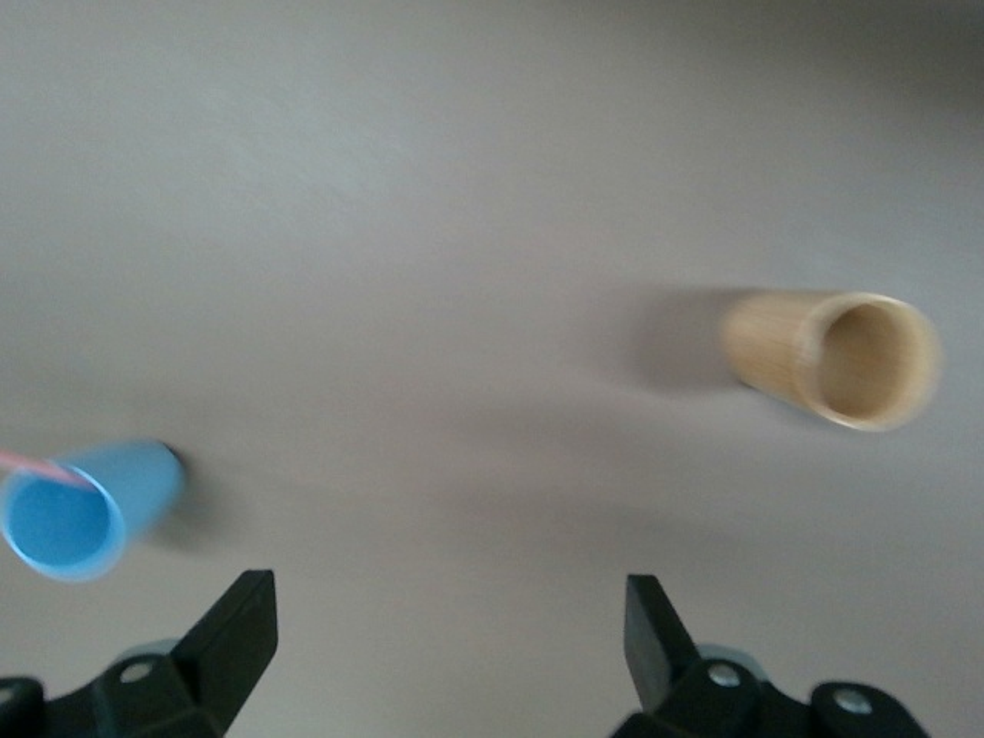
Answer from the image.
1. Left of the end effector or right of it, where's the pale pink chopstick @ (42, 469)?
Left.
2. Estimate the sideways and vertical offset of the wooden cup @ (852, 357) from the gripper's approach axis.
Right by 26.5 cm, up by 4.0 cm.
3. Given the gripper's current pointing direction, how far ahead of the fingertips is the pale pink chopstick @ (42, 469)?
23.3 cm.
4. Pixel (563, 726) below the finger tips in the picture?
Yes.
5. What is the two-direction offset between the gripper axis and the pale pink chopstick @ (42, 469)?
Left by 29.3 cm, down by 3.3 cm.
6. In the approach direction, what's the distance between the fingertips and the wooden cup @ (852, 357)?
25.7 cm.
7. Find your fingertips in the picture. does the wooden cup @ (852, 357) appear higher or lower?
Higher.
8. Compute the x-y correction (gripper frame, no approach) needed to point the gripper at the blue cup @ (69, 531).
Left by 30.3 cm, down by 9.0 cm.
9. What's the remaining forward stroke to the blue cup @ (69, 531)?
26.7 cm.
